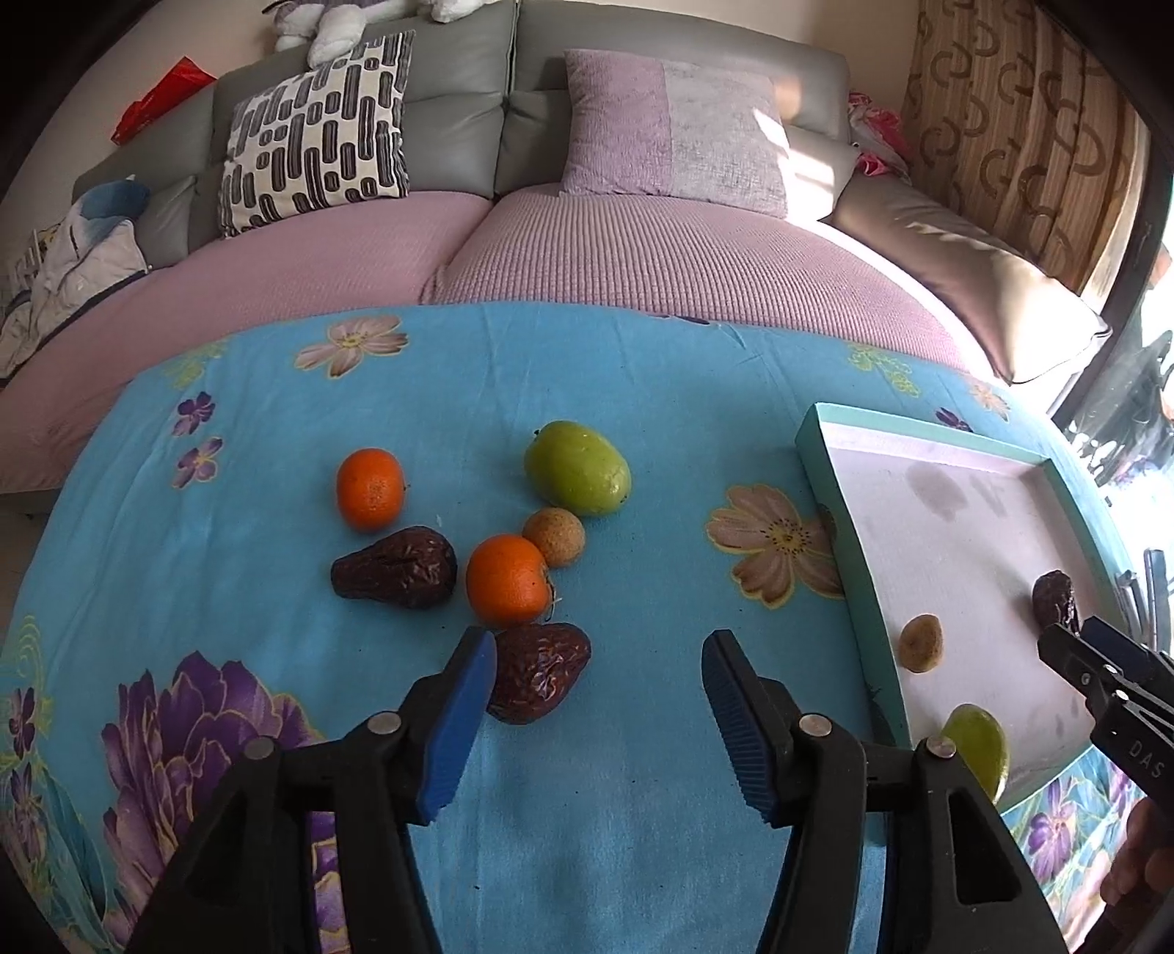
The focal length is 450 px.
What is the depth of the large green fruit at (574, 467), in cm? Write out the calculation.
Actual size ≈ 5.0 cm
Edge pixels: (530, 445), (628, 494)
Apparent size = √((628 - 530)² + (494 - 445)²) = 110 px
Distance = focal length × actual size / apparent size = 450 × 5.0 / 110 = 20.5 cm
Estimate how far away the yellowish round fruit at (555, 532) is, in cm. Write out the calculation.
Actual size ≈ 2.5 cm
Edge pixels: (538, 511), (577, 558)
Apparent size = √((577 - 538)² + (558 - 511)²) = 61 px
Distance = focal length × actual size / apparent size = 450 × 2.5 / 61 = 18.4 cm
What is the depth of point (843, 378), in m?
0.31
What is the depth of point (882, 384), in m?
0.31
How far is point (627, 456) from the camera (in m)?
0.24
